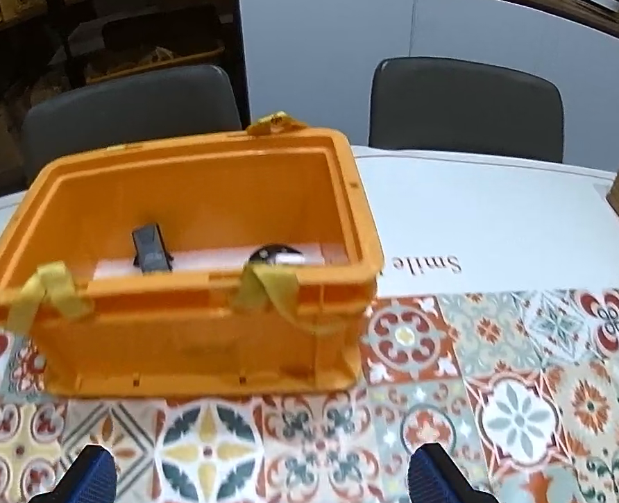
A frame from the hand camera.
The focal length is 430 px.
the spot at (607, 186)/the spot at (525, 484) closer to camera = spot at (525, 484)
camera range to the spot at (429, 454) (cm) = 9.9
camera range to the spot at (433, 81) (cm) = 63.0
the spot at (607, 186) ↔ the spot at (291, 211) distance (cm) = 62.5
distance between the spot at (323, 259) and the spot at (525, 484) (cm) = 29.5
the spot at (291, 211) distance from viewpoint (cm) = 43.4
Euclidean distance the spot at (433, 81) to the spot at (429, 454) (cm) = 64.6
